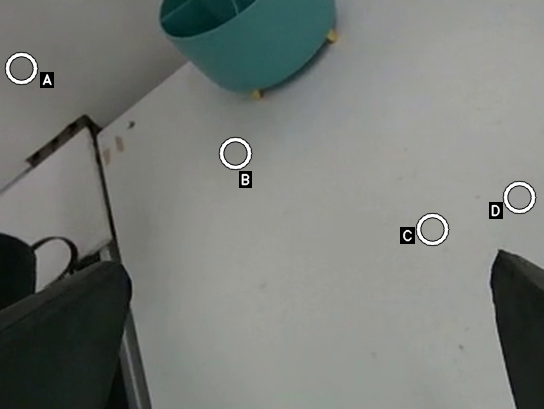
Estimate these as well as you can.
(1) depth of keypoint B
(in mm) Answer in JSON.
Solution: {"estimate_mm": 577}
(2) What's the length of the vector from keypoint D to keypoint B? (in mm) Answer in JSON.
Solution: {"estimate_mm": 267}
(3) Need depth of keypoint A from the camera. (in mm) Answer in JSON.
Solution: {"estimate_mm": 702}
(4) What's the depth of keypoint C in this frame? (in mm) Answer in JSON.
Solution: {"estimate_mm": 418}
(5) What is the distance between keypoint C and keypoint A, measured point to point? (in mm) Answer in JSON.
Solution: {"estimate_mm": 497}
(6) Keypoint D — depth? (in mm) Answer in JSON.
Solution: {"estimate_mm": 394}
